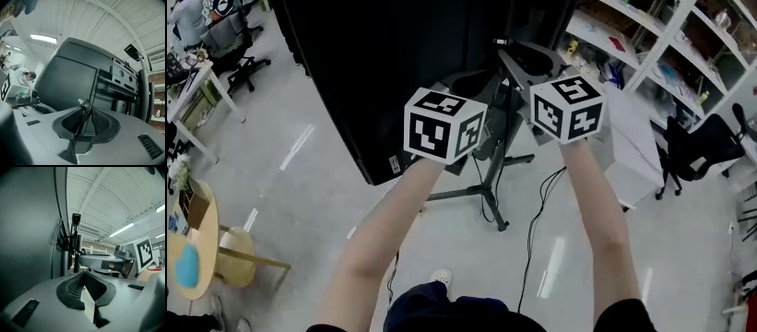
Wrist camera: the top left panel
From this vantage point, how far off is pixel x=69, y=49? Roughly is fine. About 26 cm.
From where this photo was taken, how far away is pixel x=91, y=128? Roughly is fine. About 17 cm.
Estimate depth: pixel x=90, y=39. Roughly is fine. About 123 cm.
Pixel x=48, y=74 vs pixel x=114, y=72, which is nearer the lens? Pixel x=114, y=72.
Are the camera and pixel x=107, y=115 separated by more than 3.9 cm? Answer yes or no. Yes.
